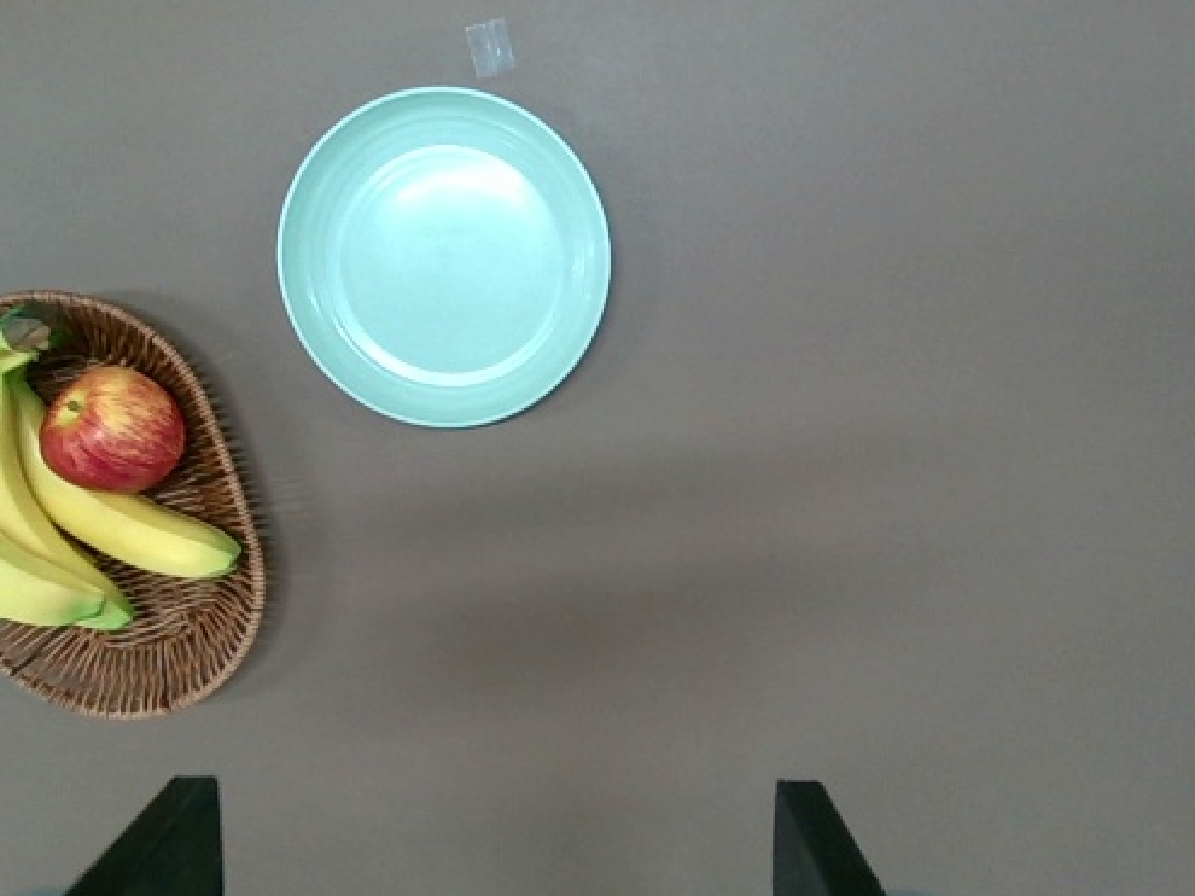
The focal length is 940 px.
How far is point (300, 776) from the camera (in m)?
0.645
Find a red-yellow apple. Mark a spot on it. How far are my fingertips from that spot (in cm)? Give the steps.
Where the fingertips would meet: at (501, 799), depth ≈ 16.4 cm
Red-yellow apple: at (114, 433), depth ≈ 52.4 cm
Ahead = object depth - fingertip depth = 52.4 - 16.4 = 36.0 cm
Right of the fingertips ≈ -24.0 cm
Down from the fingertips ≈ -6.9 cm
Total distance = √(ahead² + right² + down²) = √(36.0² + (-24.0)² + (-6.9)²) = 43.8 cm
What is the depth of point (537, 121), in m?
0.531
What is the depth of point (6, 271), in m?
0.581
